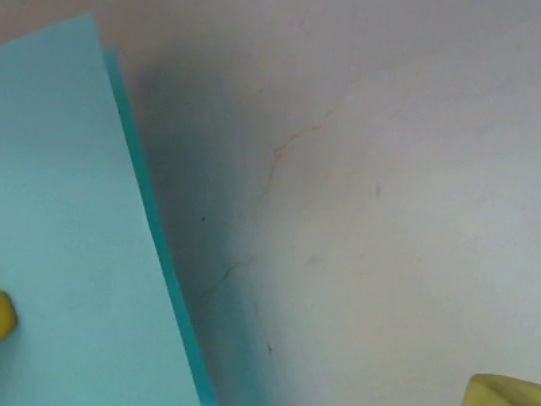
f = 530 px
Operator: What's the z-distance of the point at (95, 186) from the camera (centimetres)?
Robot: about 17.5 centimeters
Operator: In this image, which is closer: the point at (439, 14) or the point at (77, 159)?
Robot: the point at (439, 14)
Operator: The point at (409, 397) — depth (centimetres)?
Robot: about 16.5 centimeters
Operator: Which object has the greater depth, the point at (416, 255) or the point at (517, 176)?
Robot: the point at (416, 255)
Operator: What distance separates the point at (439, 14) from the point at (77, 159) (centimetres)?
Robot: about 11.8 centimeters
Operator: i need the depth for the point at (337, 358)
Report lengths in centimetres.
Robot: about 18.3 centimeters
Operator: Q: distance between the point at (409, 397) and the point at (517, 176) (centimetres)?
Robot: about 7.4 centimeters
